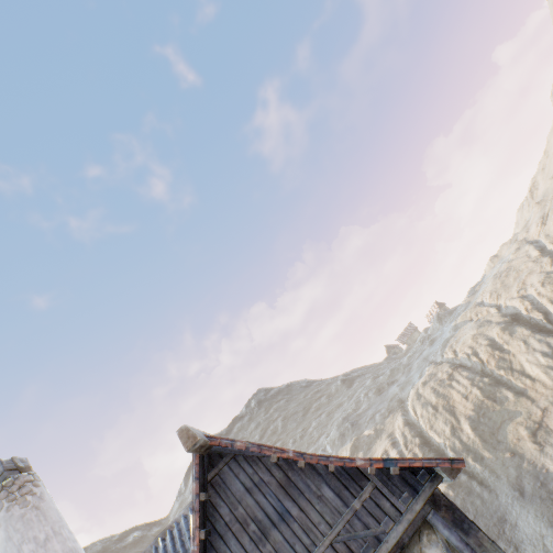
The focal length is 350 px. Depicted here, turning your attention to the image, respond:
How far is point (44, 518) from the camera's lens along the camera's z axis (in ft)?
17.7

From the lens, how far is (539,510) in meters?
21.5

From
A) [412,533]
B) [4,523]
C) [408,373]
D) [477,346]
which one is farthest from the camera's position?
[408,373]

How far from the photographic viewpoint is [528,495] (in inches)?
905

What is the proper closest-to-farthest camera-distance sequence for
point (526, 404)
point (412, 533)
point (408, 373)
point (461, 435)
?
point (412, 533) → point (526, 404) → point (461, 435) → point (408, 373)

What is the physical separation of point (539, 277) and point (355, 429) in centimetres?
3466

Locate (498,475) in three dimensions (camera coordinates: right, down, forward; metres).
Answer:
(17.47, 15.58, 26.02)

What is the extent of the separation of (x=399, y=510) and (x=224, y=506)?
252 cm

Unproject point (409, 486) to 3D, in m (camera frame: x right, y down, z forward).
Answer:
(1.94, 3.04, 4.89)

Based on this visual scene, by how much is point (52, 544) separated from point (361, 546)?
14.4 feet

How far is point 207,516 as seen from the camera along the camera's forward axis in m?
5.14

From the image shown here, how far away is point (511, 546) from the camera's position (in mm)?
21330

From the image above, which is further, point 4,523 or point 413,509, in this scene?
point 4,523

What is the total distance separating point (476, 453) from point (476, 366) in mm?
12447

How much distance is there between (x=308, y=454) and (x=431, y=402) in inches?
1610

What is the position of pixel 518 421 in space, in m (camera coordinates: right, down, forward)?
(20.46, 12.23, 28.01)

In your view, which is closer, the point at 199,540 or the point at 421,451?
the point at 199,540

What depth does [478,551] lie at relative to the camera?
14.8 ft

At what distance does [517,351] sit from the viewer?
3312 cm

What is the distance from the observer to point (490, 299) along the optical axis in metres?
47.5

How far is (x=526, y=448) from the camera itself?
25.8 m

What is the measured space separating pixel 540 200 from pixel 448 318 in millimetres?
27107

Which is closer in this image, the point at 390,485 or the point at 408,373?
the point at 390,485
